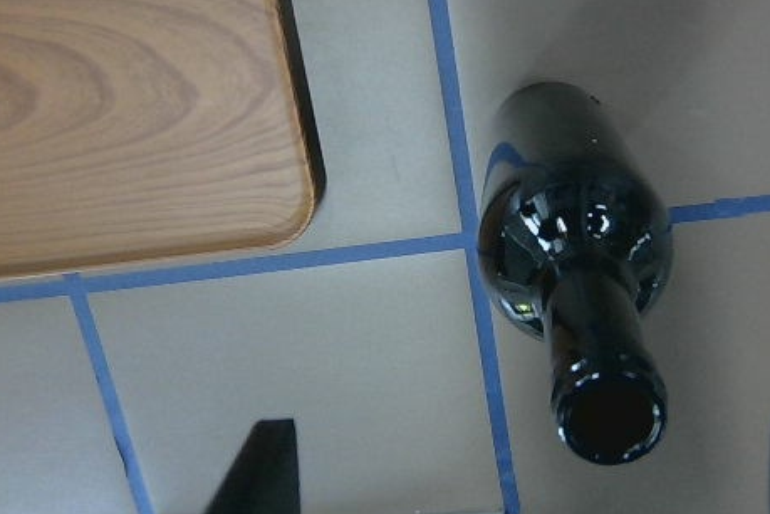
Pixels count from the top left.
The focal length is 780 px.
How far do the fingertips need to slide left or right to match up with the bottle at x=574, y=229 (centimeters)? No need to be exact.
Best guess: 2cm to the right.
